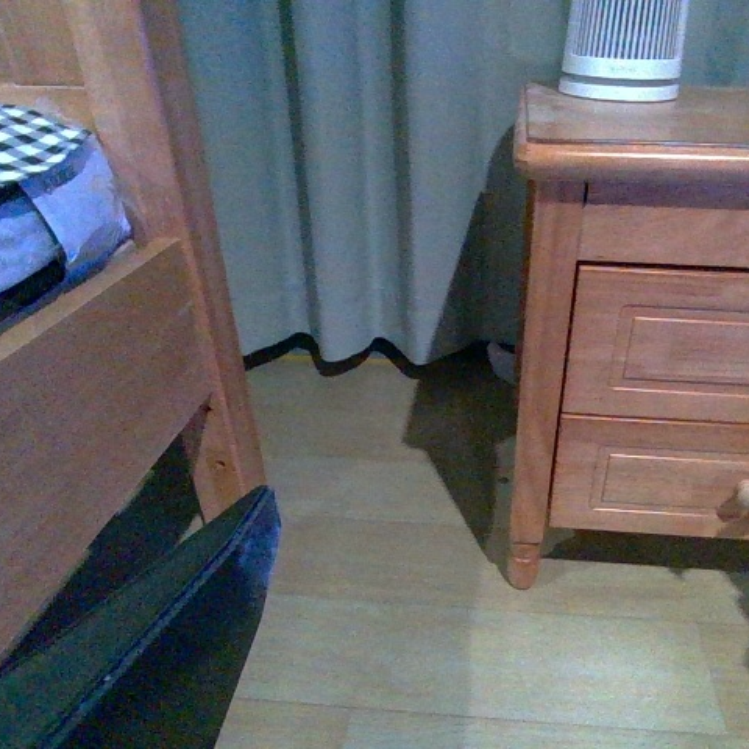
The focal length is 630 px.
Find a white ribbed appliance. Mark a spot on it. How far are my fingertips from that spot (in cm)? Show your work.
Where the fingertips would meet: pixel (523, 514), depth ≈ 10.2 cm
White ribbed appliance: pixel (624, 46), depth ≈ 60.8 cm
Ahead = object depth - fingertip depth = 60.8 - 10.2 = 50.6 cm
Right of the fingertips ≈ 14.4 cm
Down from the fingertips ≈ -35.3 cm
Straight-line distance = √(ahead² + right² + down²) = √(50.6² + 14.4² + (-35.3)²) = 63.4 cm
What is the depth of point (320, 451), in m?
0.897
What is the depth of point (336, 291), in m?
0.991
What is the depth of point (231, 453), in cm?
60.2
